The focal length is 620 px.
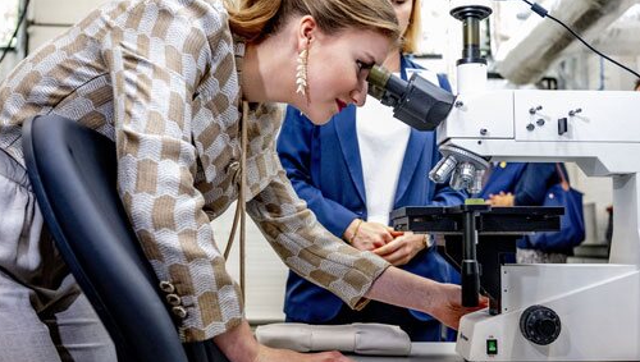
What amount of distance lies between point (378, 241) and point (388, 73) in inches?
18.4

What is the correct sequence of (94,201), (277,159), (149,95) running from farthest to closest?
1. (277,159)
2. (149,95)
3. (94,201)

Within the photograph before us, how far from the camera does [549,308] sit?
927 millimetres

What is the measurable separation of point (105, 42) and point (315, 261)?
53 centimetres

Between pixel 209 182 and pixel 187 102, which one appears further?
pixel 209 182

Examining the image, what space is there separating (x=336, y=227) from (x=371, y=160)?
23cm

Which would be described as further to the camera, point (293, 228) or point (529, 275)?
point (293, 228)

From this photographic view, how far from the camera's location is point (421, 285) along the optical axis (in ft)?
3.59

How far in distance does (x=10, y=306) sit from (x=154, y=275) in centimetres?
27

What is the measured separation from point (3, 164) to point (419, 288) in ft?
2.22

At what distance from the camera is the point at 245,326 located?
2.55 feet

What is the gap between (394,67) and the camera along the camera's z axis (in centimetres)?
151

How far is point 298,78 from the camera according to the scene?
3.10 feet

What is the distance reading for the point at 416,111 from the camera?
38.2 inches

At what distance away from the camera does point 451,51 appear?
3.29 metres

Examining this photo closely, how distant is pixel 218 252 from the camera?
719 mm

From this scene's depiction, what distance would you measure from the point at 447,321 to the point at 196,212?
1.91ft

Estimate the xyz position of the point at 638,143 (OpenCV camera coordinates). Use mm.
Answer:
(520, -61, 996)

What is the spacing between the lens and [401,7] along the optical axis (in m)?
1.55

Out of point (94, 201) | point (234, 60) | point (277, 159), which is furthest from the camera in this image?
point (277, 159)

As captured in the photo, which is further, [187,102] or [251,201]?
[251,201]

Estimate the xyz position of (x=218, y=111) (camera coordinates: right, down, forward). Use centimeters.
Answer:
(-15, -10, 91)

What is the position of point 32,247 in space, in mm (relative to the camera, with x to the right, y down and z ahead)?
(-385, 90, 854)
